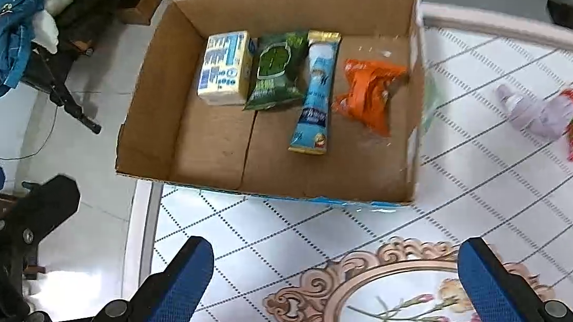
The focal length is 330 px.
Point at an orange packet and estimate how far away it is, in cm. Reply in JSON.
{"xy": [369, 93], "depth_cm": 36.9}
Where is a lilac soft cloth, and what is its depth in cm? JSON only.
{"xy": [534, 112], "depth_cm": 35.2}
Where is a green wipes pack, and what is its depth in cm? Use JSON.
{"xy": [277, 71], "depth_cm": 39.4}
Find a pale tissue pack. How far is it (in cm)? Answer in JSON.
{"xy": [225, 70], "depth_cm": 40.1}
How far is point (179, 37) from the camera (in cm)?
41.9
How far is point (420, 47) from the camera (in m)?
0.318
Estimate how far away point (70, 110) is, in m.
1.253
